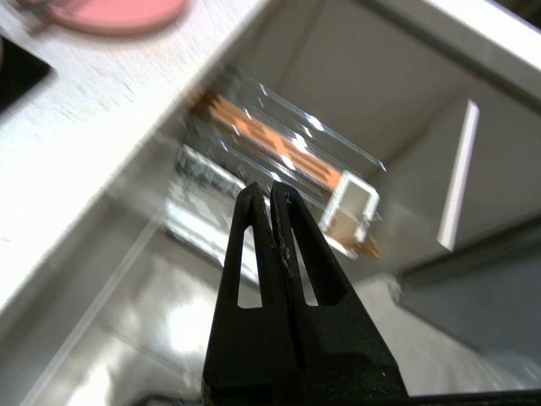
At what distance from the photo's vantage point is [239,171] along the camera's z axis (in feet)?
2.624

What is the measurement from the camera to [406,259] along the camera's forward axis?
57.5 cm

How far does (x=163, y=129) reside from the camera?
332 millimetres

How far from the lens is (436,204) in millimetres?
575

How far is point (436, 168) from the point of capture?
648mm

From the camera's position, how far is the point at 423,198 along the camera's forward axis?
63.0cm
